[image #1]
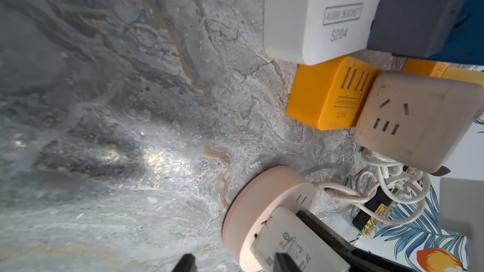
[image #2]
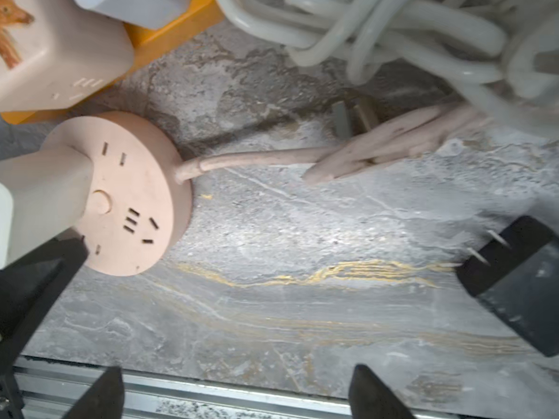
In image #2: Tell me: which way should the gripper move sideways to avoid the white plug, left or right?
right
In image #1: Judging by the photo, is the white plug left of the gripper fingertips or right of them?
right
